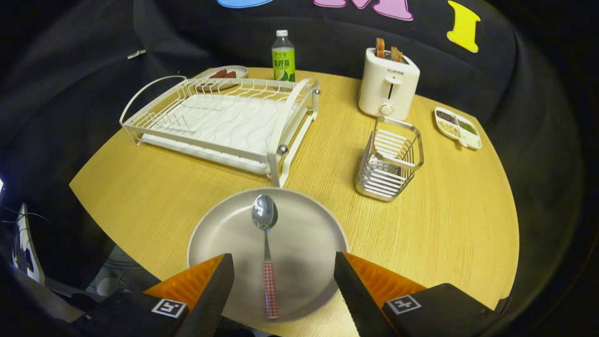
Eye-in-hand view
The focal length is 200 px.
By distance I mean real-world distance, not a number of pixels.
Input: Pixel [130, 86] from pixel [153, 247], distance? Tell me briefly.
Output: The distance is about 100.1 cm.
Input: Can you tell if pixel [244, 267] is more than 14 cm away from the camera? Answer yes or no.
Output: yes
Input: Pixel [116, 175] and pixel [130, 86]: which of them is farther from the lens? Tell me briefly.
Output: Pixel [130, 86].
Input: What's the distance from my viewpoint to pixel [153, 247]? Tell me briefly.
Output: Roughly 24.0 cm.
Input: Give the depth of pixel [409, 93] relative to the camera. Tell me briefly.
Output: 38.9 cm.
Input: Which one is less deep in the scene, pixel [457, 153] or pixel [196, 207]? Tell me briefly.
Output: Pretty sure it's pixel [196, 207].
